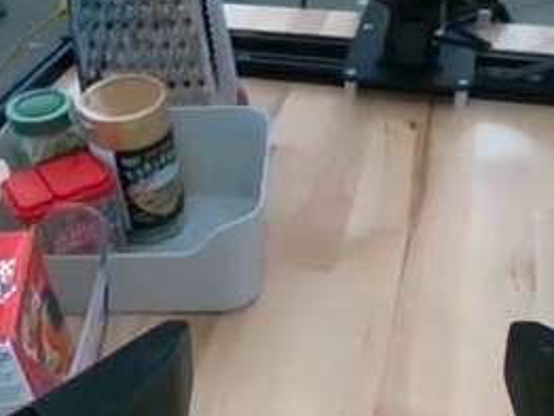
(1) With the gripper fingers opening to 5 cm, is the green-lidded jar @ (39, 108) too wide to fit between them?
Solution: Nope.
(2) Tell me: right or left, which way does the green-lidded jar have to move to be centred across the width of the photo?
Solution: right
